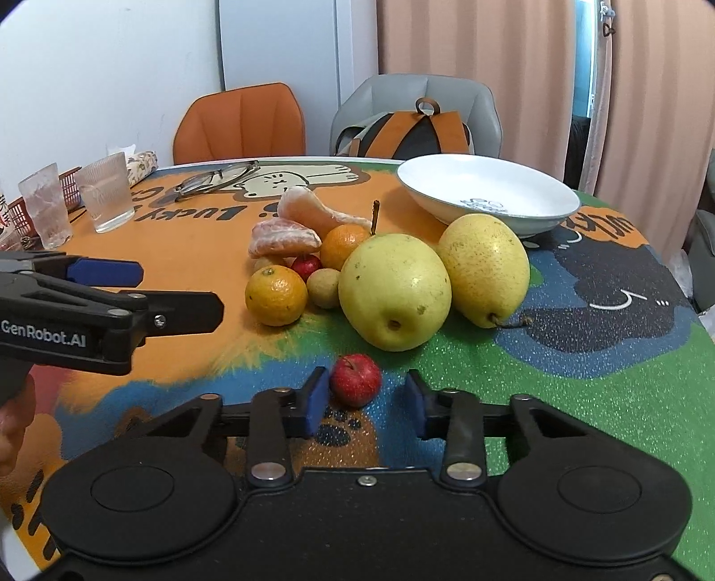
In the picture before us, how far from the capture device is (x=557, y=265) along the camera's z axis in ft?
0.87

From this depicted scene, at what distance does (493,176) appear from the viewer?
1.278ft

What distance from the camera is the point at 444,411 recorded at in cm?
9.6

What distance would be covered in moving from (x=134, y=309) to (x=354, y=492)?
0.325 feet

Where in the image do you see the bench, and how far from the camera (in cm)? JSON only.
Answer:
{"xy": [581, 358], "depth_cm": 17.8}

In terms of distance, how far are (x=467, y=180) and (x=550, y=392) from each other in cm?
30.6

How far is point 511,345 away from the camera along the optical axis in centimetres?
19.1

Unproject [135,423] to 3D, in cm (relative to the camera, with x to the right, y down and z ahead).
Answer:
(-13.1, 7.3, 14.5)

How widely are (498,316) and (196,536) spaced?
17.6cm

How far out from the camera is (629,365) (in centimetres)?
16.8

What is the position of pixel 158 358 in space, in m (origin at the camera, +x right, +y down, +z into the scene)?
(-0.137, 0.041, 0.186)

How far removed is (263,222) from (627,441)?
0.27 m

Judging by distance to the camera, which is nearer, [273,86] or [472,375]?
[472,375]

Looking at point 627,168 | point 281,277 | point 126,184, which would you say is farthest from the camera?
point 627,168

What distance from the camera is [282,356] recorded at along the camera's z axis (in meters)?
0.19

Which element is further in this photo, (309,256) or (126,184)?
(126,184)

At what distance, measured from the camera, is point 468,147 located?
700mm

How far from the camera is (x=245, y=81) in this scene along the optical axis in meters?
1.02
